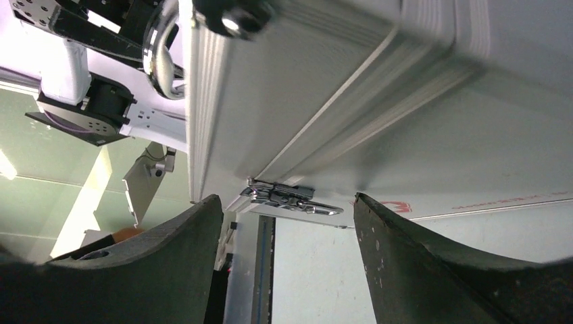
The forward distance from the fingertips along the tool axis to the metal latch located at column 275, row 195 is 0.6 cm.
